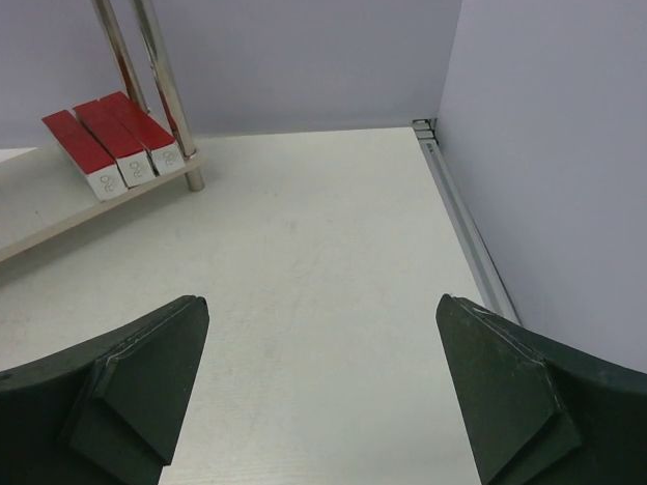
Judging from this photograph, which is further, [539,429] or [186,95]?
[186,95]

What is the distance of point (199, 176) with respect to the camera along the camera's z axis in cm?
63.4

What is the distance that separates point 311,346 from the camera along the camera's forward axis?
463 mm

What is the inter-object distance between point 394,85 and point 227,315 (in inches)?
20.28

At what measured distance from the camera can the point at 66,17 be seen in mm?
623

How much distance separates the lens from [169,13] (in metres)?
0.629

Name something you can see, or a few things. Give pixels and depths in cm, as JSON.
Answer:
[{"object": "red cartons", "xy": [107, 140], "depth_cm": 54.8}, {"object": "metal rail", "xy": [465, 223], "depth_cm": 60.2}]

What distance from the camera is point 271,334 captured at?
1.555 feet

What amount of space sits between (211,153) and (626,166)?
0.594 metres

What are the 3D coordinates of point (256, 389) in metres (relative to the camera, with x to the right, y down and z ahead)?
(-0.071, 0.155, 0.430)

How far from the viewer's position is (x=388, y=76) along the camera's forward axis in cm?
73.0

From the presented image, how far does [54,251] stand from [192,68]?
0.370 m

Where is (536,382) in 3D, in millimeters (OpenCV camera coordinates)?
(41, 27, 78)

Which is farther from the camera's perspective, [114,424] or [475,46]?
[475,46]

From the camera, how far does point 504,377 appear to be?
0.091 metres

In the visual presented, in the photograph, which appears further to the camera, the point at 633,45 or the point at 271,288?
the point at 271,288

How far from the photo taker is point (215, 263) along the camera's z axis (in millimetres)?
547

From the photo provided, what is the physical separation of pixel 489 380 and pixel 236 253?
1.594 ft
